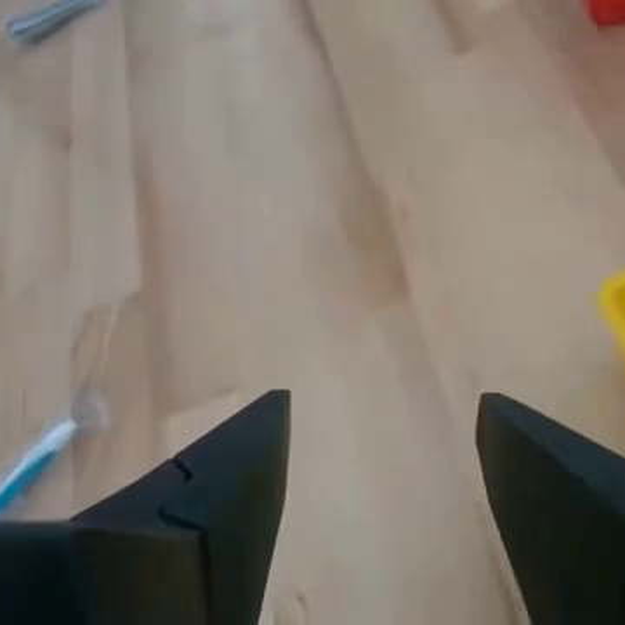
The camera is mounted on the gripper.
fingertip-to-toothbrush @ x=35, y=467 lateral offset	left by 16.1 centimetres
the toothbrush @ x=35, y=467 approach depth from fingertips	13.5 centimetres
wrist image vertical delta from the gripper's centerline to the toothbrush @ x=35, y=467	down by 11.1 centimetres
